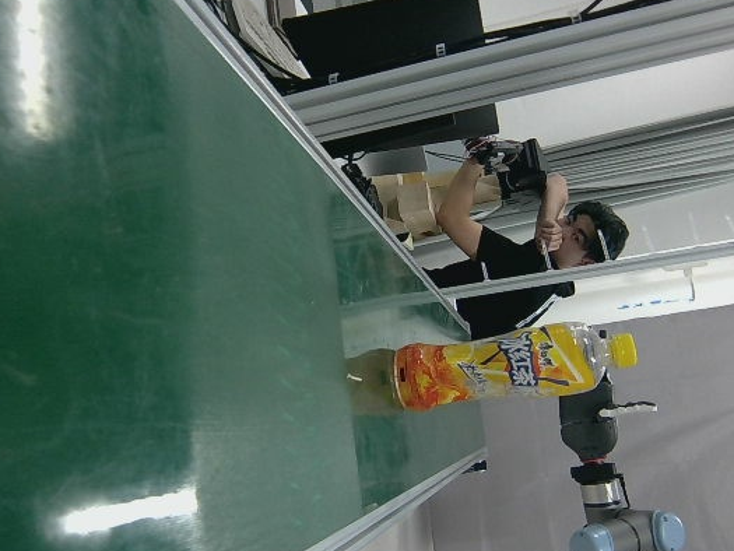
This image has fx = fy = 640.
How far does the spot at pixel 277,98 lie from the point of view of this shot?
approx. 15.8 inches

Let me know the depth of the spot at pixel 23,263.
approx. 6.6 inches

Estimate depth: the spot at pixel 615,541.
approx. 44.4 inches

